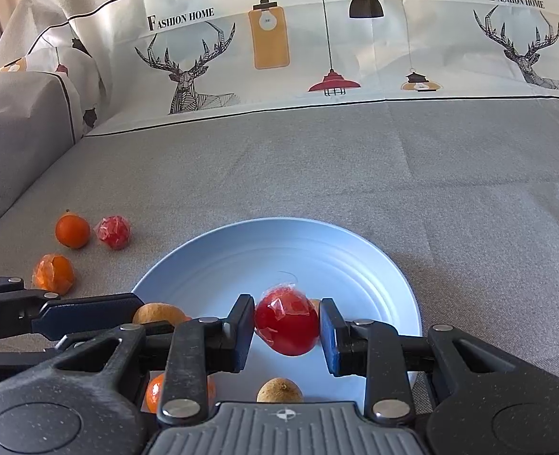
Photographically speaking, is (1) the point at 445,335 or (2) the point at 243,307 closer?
(1) the point at 445,335

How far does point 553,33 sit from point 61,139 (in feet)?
2.895

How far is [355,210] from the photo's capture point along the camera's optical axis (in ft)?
1.025

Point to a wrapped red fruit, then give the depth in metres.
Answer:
(288, 320), 0.133 metres

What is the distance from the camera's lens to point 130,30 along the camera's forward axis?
541mm

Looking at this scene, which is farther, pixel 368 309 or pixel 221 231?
pixel 221 231

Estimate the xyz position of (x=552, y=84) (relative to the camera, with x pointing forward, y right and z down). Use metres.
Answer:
(0.446, 0.473, -0.247)

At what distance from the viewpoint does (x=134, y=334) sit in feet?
0.289

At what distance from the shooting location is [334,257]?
25.9 centimetres

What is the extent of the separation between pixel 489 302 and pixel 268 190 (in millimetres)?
230

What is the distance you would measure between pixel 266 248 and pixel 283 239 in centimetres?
1.4

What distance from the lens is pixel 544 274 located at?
0.720 ft

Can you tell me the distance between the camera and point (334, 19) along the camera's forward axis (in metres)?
0.508

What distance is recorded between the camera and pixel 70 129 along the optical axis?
1.648 feet

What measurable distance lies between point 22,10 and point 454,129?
0.862m

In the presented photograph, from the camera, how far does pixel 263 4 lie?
0.512 metres

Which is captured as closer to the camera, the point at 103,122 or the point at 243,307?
the point at 243,307

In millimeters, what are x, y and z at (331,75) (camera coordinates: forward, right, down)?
(536, 83, -245)
